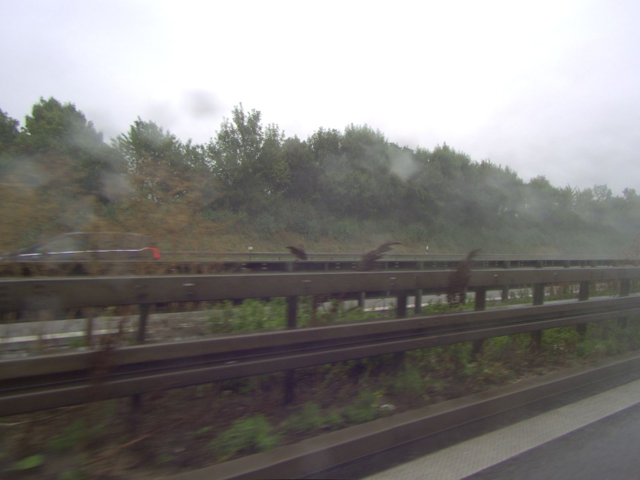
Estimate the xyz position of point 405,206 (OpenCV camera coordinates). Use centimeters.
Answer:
(913, -346, 4282)

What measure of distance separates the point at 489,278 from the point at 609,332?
104 inches

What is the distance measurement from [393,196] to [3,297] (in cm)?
3746

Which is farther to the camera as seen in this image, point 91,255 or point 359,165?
point 359,165

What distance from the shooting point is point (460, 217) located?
46.3 meters

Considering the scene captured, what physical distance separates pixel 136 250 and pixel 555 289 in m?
8.91

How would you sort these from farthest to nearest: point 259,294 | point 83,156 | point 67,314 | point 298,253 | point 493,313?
point 83,156
point 298,253
point 493,313
point 259,294
point 67,314

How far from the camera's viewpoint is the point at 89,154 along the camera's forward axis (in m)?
24.5

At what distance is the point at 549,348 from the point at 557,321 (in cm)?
53

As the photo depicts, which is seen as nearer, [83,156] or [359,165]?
[83,156]

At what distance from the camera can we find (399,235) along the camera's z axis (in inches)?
1436

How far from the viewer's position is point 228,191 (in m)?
29.8

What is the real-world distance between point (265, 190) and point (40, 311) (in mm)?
30529

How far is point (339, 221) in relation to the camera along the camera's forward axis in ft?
111

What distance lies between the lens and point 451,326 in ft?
13.7

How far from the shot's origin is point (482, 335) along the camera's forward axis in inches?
171

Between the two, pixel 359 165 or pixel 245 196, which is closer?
pixel 245 196

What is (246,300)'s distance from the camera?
309 centimetres

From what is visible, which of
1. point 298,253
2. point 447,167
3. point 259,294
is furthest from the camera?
point 447,167

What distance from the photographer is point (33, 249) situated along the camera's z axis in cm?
316

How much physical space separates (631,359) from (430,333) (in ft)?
10.8

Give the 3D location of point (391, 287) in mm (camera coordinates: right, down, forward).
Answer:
(703, 449, 3931)

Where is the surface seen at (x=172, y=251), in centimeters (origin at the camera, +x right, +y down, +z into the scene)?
(-147, 11, 386)
